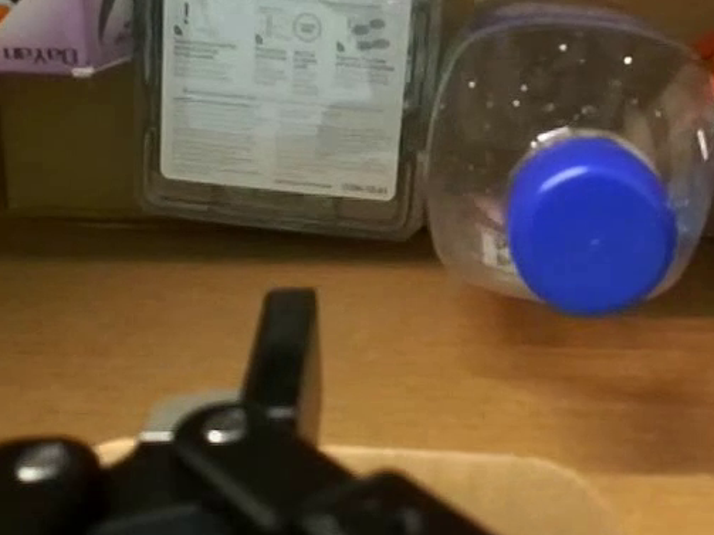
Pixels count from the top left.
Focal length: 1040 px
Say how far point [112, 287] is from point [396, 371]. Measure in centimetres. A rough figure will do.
11 cm

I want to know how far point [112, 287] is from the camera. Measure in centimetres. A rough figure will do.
33 cm

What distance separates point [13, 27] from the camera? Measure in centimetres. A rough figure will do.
30 cm

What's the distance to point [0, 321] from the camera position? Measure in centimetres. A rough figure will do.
31 cm

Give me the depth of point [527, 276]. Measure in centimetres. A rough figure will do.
18 cm

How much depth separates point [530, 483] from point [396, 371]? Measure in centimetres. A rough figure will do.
9 cm

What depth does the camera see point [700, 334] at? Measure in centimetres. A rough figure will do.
29 cm

